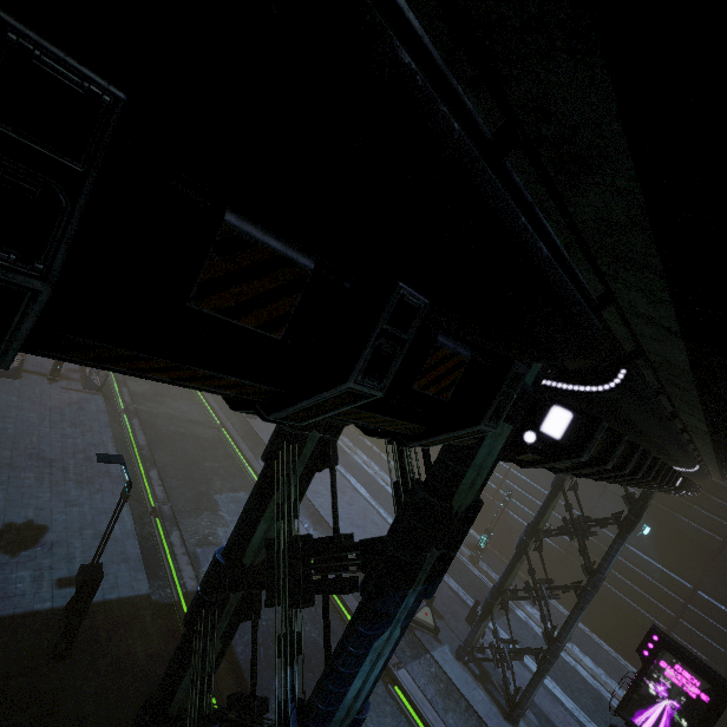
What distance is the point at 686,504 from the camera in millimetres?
22222

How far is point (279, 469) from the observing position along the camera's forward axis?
553 centimetres

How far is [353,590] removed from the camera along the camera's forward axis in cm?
516

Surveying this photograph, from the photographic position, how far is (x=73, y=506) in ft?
46.7

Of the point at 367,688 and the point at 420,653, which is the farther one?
the point at 420,653

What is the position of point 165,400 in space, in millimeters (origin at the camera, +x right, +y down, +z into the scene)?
(-15259, 2894, 29242)

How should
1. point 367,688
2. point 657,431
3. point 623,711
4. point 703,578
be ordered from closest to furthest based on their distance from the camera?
point 367,688, point 657,431, point 623,711, point 703,578

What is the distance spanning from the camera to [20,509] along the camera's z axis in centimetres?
1309

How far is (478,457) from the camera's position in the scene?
3895mm

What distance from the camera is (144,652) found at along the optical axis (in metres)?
10.6

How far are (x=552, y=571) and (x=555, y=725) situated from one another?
12269 mm

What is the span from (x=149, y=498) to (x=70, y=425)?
563 cm

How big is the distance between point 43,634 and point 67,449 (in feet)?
30.6

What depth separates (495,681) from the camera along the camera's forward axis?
15.8m

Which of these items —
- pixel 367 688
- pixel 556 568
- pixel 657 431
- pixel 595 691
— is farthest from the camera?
pixel 556 568

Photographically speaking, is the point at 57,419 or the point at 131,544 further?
the point at 57,419

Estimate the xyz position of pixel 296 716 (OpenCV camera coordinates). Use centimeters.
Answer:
(-74, 395, 421)

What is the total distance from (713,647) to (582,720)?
1021 centimetres

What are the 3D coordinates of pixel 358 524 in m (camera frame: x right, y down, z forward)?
(-0.32, 9.75, 22.78)

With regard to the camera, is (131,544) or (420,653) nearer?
(131,544)

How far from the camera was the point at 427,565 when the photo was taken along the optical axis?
165 inches

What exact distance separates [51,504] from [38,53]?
704 inches

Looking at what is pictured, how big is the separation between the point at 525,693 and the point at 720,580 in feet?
49.8
